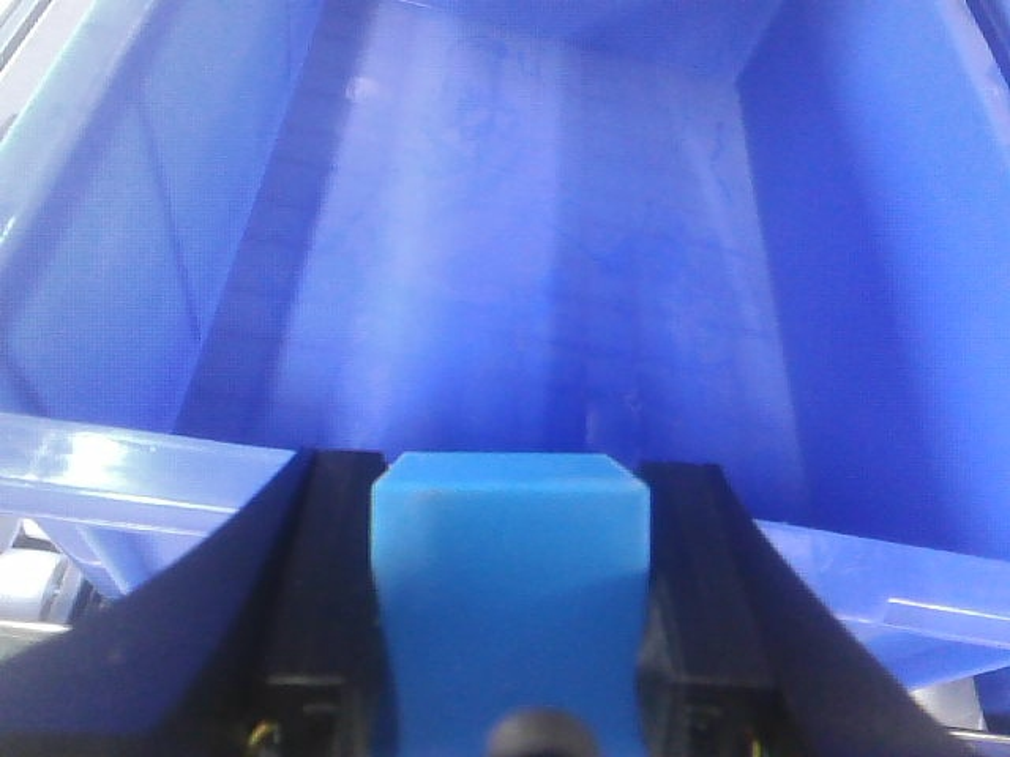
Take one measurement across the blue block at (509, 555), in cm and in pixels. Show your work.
True span ≈ 3.1 cm
Endpoints: (509, 454), (509, 712)
Span in pixels = 712 − 454 = 258 px
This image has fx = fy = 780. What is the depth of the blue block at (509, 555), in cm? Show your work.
Depth = focal length × true span / span in pixels = 780 × 3.1 / 258 = 9.4 cm
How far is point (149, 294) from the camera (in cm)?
29.4
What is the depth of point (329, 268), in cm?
41.2
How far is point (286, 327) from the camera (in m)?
0.386
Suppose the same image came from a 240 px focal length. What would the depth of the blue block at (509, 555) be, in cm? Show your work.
Depth = focal length × true span / span in pixels = 240 × 3.1 / 258 = 2.9 cm
